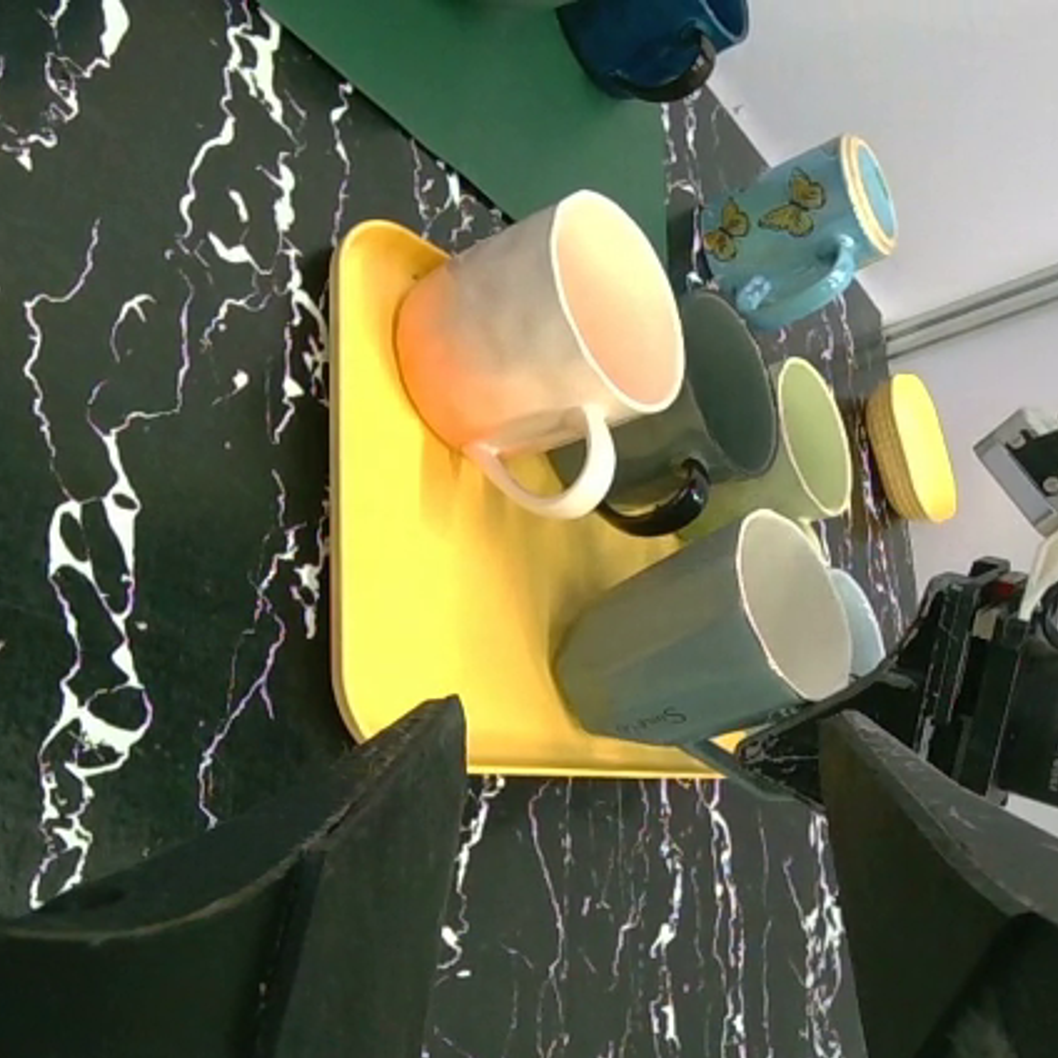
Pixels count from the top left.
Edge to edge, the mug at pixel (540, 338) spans 4.5 in.
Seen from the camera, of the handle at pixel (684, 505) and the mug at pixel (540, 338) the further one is the handle.
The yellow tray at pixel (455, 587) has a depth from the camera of 15.5 in.
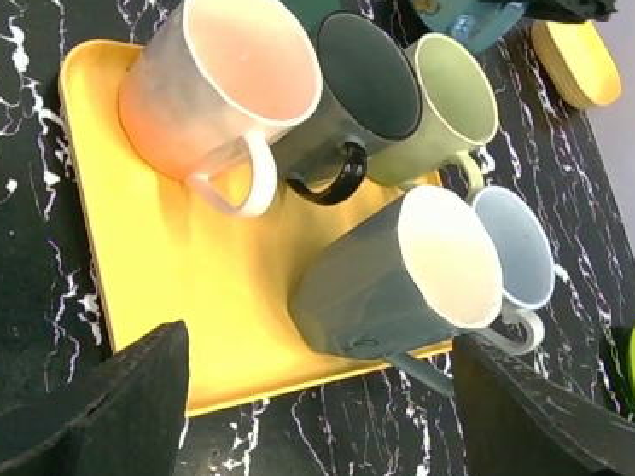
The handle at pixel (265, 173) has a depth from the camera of 13.3 in.
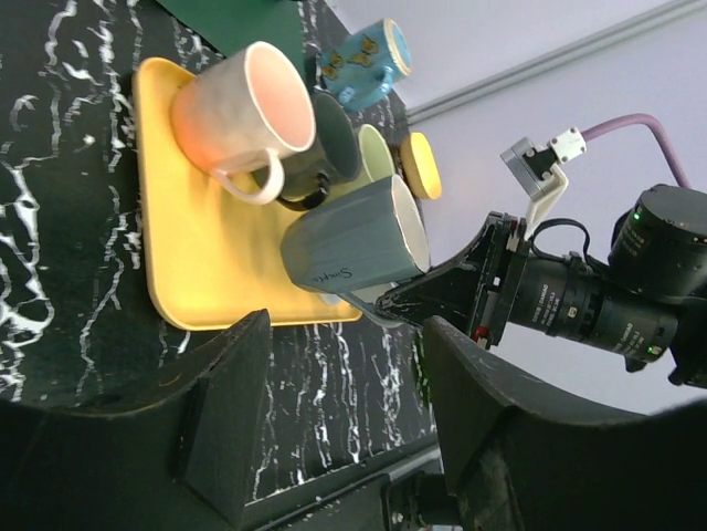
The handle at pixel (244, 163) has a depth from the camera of 13.8 in.
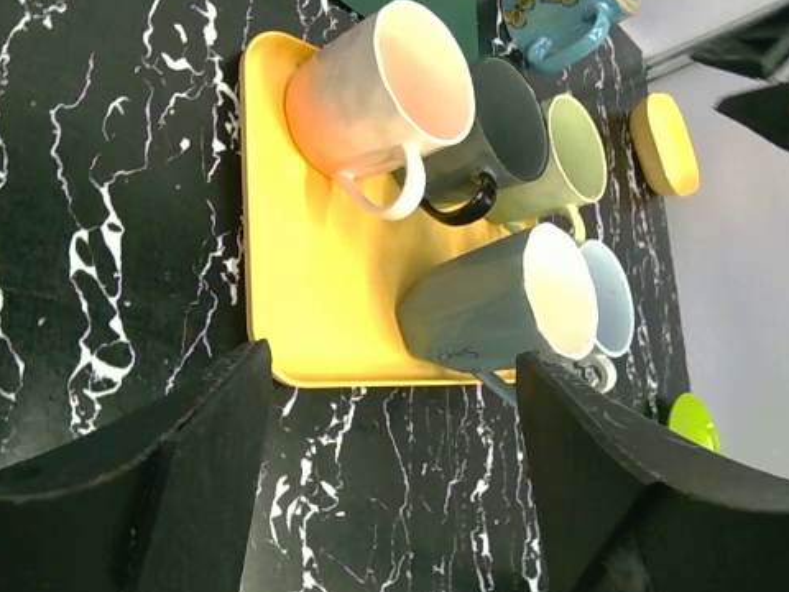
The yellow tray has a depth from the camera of 15.9 in.
